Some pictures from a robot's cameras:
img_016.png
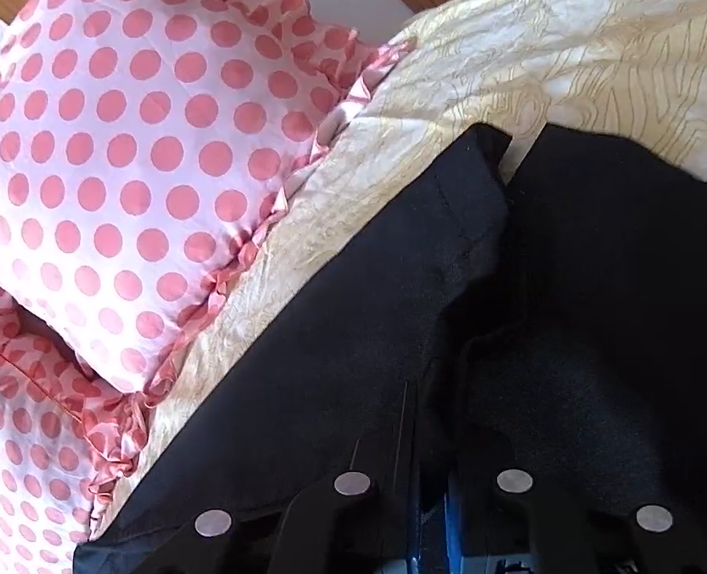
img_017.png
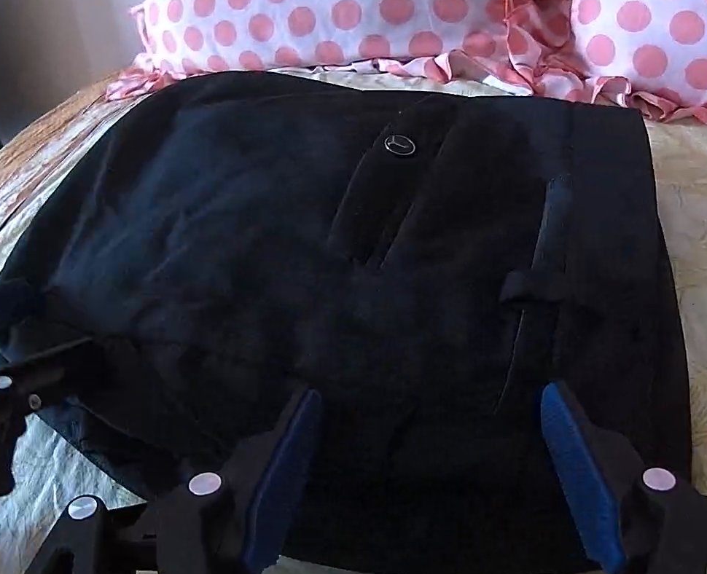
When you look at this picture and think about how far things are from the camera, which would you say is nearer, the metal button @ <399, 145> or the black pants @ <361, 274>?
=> In the depth comparison of the metal button @ <399, 145> and the black pants @ <361, 274>, the closer one is the black pants.
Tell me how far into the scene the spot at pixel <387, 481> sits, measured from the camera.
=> In this image, the depth of the spot at pixel <387, 481> is roughly 10.1 cm.
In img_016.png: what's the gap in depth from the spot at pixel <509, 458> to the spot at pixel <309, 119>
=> The depth gap between the spot at pixel <509, 458> and the farther spot at pixel <309, 119> is 28.7 cm.
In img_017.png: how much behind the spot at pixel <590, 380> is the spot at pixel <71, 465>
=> The additional distance from the camera to the spot at pixel <71, 465>, beyond the spot at pixel <590, 380>, is 4.1 cm.
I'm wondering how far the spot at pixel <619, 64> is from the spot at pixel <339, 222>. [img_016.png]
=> distance from the spot at pixel <339, 222> to the spot at pixel <619, 64> is roughly 18.0 cm
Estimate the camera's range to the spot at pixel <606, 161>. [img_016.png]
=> The spot at pixel <606, 161> is at a depth of 12.6 cm.
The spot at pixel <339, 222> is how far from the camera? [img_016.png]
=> From where the picture was taken, the spot at pixel <339, 222> is about 27.2 cm away.
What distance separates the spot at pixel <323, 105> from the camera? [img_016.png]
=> The camera's distance to the spot at pixel <323, 105> comes out to 38.1 cm.
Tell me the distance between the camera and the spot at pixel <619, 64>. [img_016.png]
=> The estimated depth of the spot at pixel <619, 64> from the camera is 14.9 cm.
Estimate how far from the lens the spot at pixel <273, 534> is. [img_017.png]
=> Along the camera's viewing axis, the spot at pixel <273, 534> is 7.5 cm out.
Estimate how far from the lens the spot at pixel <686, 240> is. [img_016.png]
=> Looking through the camera, the spot at pixel <686, 240> is about 9.6 cm away.
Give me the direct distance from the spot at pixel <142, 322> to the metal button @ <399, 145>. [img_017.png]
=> distance from the spot at pixel <142, 322> to the metal button @ <399, 145> is roughly 12.8 cm
